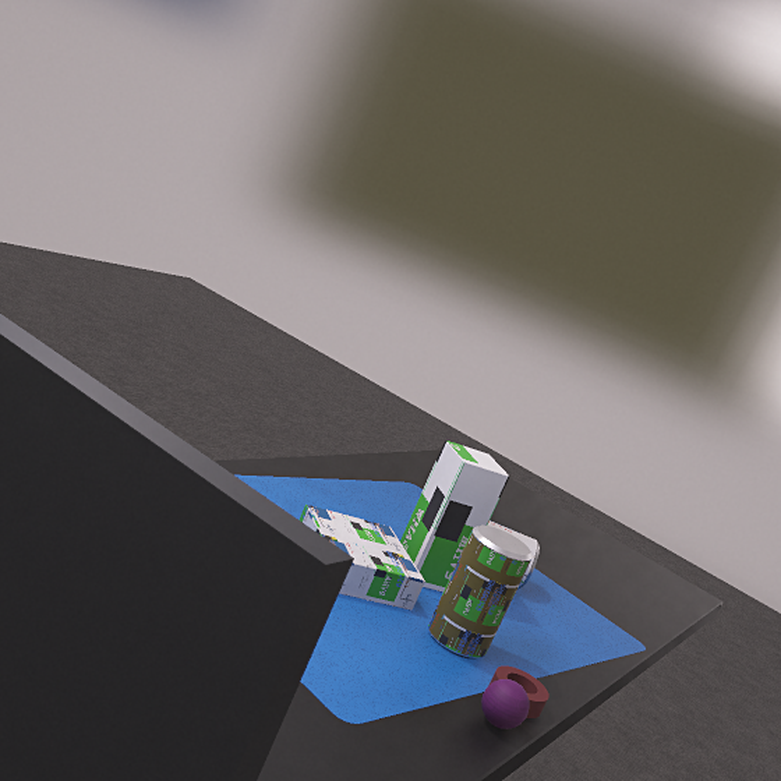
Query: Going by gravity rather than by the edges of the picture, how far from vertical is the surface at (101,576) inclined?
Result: roughly 0 deg
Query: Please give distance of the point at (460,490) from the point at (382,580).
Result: roughly 6 inches
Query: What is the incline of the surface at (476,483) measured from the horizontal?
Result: roughly 90 deg
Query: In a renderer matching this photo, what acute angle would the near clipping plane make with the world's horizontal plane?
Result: roughly 78 deg
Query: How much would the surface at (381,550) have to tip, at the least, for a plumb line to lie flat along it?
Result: roughly 90 deg
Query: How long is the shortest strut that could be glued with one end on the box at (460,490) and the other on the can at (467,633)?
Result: roughly 3 inches
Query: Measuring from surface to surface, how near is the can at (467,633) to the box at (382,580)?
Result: roughly 1 inch
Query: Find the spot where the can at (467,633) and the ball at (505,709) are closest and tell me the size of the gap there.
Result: roughly 3 inches
